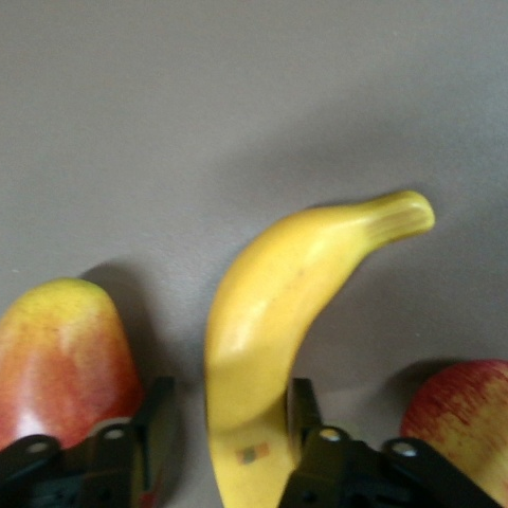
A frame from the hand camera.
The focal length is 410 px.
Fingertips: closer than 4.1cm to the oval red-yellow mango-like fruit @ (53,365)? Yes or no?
No.
